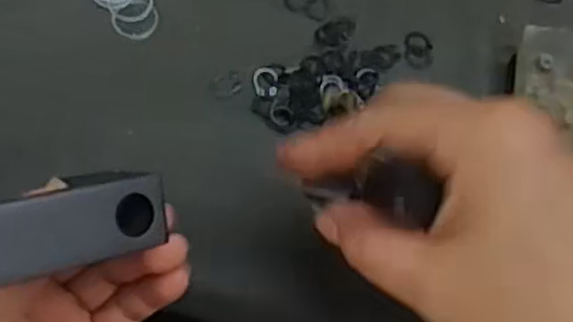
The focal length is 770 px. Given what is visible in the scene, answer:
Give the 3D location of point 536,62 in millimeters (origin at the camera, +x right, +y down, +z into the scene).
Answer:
(116, -46, 374)

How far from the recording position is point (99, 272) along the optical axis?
288mm

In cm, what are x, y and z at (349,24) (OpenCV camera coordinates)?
(3.0, -6.8, 38.6)

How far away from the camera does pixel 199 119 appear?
1.178 feet

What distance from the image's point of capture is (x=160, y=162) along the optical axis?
0.348 meters

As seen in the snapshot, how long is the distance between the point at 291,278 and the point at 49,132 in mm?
129

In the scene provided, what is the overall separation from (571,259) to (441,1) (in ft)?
0.711

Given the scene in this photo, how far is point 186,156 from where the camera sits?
1.154 ft

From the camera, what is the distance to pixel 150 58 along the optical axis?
366 millimetres

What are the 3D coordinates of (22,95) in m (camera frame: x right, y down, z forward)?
(-0.126, -0.031, 0.352)

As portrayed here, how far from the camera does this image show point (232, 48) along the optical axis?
0.374 meters

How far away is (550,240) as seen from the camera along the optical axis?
217mm

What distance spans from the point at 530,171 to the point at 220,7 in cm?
20.7

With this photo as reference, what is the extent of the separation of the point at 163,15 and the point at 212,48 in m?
0.031

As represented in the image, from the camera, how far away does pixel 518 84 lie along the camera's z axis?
37.1cm

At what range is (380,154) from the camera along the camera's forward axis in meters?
0.242

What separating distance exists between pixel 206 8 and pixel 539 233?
8.60 inches
